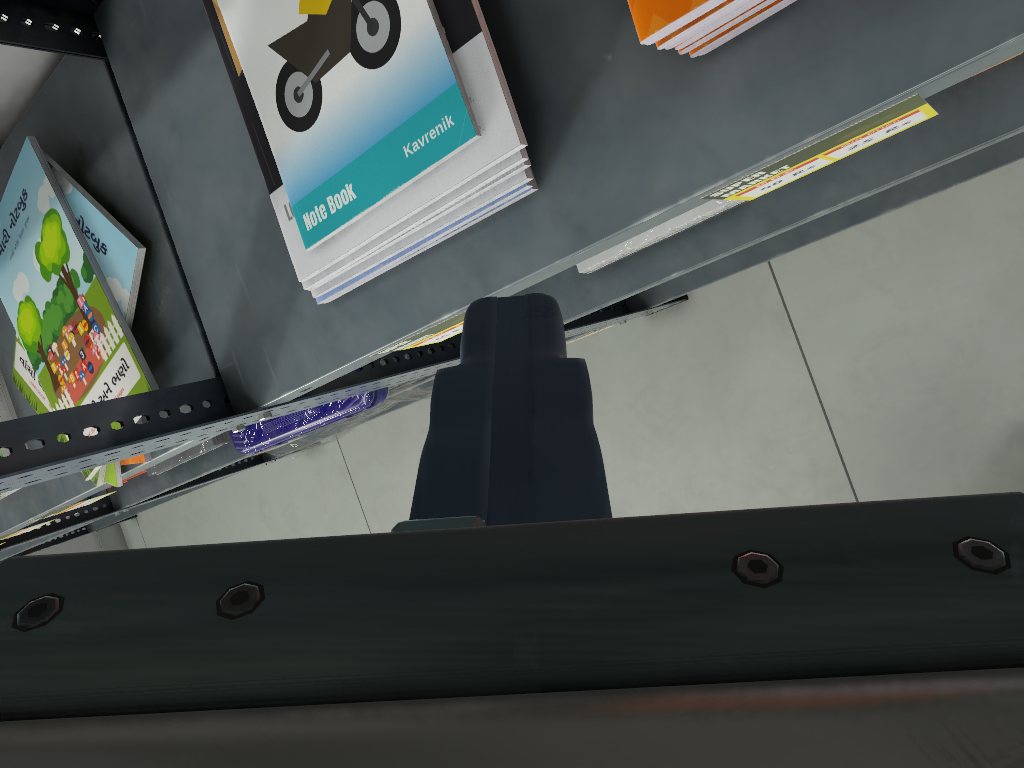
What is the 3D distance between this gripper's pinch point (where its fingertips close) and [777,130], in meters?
0.24

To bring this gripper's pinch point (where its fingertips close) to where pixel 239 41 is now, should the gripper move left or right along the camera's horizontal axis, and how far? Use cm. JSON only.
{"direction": "left", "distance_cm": 17.8}

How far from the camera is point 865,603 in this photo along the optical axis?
6.5cm

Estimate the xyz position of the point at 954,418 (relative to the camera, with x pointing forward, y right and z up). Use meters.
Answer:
(1.154, 0.697, -0.054)

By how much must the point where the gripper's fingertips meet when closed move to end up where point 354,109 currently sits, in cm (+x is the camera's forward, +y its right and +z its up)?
(26.7, -9.3, 15.0)

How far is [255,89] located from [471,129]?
0.18 m

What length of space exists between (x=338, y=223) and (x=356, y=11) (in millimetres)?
120

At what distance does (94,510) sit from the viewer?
1.70 meters

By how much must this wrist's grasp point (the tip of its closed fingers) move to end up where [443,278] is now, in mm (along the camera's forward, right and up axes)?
(311, -45, 57)

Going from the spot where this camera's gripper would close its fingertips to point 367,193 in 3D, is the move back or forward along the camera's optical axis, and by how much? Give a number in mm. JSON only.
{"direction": "forward", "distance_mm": 273}

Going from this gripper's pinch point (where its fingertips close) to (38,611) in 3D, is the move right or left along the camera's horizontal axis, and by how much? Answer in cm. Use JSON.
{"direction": "left", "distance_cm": 4.8}

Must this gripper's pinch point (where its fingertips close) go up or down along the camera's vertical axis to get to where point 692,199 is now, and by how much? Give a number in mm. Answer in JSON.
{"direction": "up", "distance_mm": 83}

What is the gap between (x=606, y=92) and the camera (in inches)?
15.23

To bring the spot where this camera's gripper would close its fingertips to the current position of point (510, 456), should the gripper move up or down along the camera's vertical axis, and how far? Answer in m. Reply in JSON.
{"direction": "down", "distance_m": 0.022}

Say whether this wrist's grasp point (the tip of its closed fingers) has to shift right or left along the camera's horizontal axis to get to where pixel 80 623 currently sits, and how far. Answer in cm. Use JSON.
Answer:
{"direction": "left", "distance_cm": 4.3}

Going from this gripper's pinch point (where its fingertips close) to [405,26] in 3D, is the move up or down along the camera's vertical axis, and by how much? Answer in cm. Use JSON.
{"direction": "up", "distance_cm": 18.3}

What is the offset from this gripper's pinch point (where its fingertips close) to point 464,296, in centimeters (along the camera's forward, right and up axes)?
(30.4, -3.1, 4.5)

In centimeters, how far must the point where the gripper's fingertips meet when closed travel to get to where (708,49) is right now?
25.1

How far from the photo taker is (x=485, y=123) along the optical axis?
15.18 inches

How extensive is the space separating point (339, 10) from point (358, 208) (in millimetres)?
111
